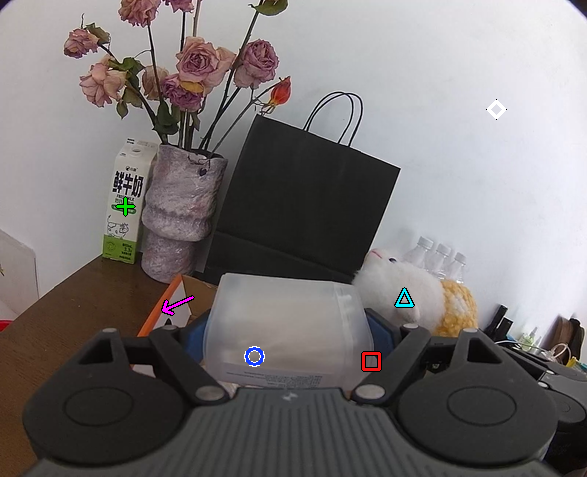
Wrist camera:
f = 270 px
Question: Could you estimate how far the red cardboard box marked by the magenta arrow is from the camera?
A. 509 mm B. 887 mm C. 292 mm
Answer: C

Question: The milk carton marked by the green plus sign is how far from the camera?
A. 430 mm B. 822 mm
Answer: A

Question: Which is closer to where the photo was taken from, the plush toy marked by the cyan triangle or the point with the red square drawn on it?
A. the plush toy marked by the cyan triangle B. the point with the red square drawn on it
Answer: B

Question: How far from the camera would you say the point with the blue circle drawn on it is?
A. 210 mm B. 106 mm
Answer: B

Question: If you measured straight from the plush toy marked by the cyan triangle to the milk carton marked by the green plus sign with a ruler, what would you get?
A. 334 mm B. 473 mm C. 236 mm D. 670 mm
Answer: B

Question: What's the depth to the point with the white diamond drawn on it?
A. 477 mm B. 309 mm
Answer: A

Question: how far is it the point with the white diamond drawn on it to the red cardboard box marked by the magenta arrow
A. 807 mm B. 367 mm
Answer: A

